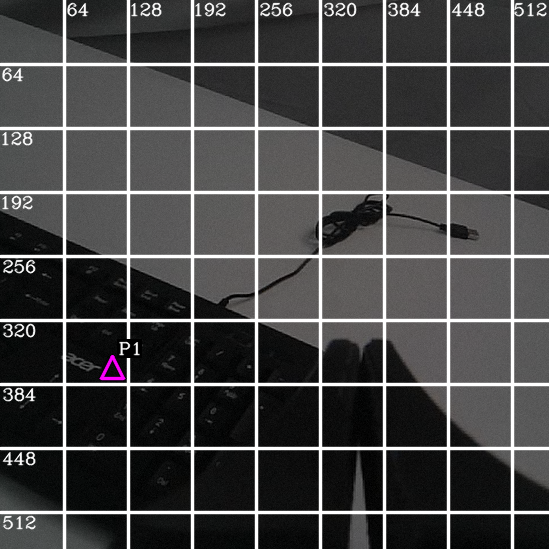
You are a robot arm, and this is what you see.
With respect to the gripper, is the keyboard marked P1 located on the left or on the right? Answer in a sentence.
I'd say left.
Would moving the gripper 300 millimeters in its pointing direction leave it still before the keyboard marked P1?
no
